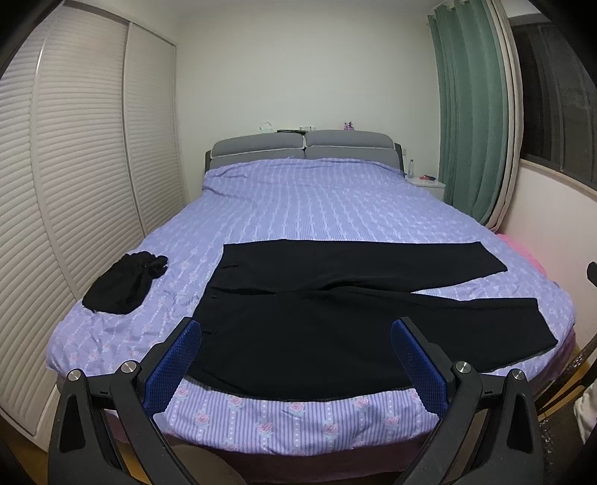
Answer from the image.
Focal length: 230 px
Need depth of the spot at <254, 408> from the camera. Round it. ~12 in.
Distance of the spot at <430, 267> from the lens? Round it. ~23 in.
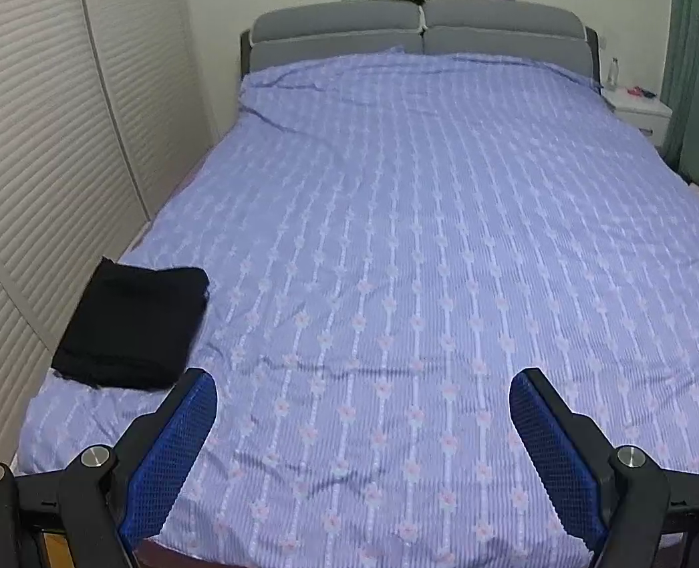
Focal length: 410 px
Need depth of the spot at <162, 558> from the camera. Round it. ~21 in.
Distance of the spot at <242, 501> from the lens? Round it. ~21 in.
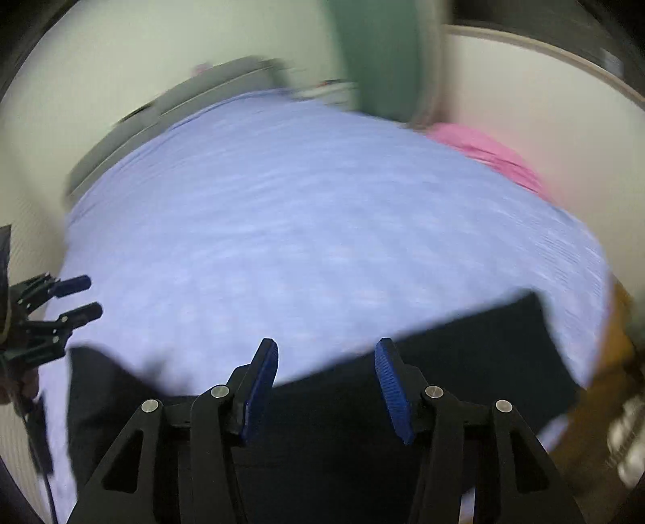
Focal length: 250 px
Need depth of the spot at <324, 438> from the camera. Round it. ~9 in.
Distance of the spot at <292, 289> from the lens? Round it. ~14 in.
